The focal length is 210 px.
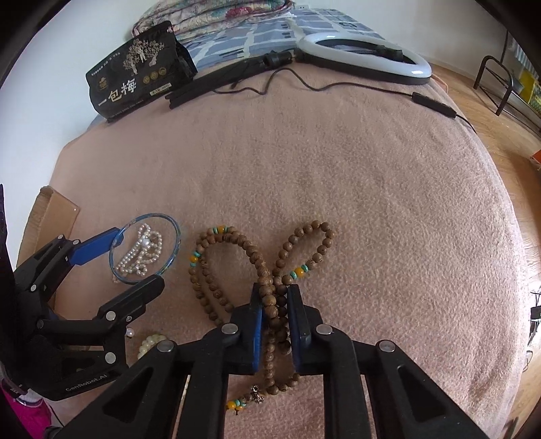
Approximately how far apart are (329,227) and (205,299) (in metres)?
0.103

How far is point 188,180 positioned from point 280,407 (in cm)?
21.3

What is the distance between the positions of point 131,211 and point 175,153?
0.085 m

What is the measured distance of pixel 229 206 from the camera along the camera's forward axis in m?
0.169

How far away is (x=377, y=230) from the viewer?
0.139 metres

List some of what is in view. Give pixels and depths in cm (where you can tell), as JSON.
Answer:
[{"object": "pink blanket", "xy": [338, 176], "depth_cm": 16.1}, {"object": "wooden bead necklace", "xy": [260, 270]}]

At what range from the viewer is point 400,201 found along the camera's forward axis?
0.143 meters

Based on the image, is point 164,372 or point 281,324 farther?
point 281,324

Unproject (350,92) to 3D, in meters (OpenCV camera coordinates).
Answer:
(0.099, -0.180, 0.205)

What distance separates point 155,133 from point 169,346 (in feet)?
0.962

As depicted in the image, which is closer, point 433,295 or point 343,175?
point 433,295

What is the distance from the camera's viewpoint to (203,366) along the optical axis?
0.055 meters

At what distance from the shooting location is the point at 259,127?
7.91 inches

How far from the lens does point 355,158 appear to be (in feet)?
0.542

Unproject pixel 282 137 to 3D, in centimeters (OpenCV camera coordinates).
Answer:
(1.0, -9.5, 18.9)

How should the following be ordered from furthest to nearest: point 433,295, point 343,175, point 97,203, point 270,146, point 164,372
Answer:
point 97,203, point 270,146, point 343,175, point 433,295, point 164,372

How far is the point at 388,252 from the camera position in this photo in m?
0.131

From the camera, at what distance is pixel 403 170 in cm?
15.2
